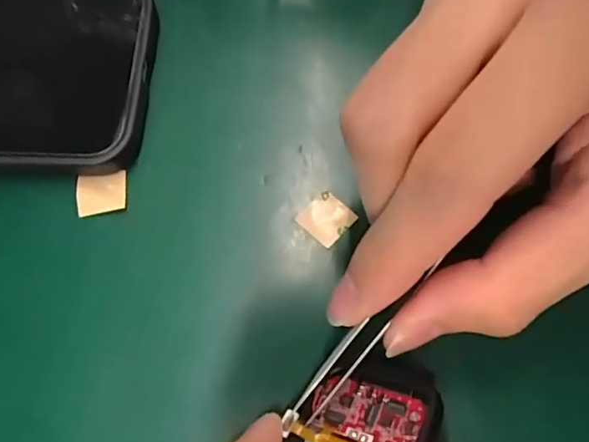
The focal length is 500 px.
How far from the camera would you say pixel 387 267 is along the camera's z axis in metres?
0.116

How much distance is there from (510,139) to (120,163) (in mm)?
125

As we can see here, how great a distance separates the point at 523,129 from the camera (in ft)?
0.318

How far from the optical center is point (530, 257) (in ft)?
0.376

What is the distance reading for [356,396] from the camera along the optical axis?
5.23 inches

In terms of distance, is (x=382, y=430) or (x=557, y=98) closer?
(x=557, y=98)

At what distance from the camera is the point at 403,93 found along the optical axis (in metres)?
0.107

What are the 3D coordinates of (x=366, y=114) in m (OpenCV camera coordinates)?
(0.016, -0.024, 0.109)

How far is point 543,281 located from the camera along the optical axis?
0.114m

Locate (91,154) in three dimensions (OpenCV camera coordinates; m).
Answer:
(-0.064, -0.021, 0.162)

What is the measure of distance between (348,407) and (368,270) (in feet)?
0.130

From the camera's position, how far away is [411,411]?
0.405ft

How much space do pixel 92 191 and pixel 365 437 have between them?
11.4 cm

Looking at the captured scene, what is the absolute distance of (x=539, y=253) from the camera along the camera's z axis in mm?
114

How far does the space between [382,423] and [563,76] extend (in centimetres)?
9.0

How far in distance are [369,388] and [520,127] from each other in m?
0.077

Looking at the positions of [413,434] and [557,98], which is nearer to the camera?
[557,98]

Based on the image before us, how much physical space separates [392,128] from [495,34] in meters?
0.029

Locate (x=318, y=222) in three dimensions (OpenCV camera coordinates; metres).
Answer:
(0.008, 0.001, 0.162)

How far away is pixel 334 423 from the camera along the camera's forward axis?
0.426 ft
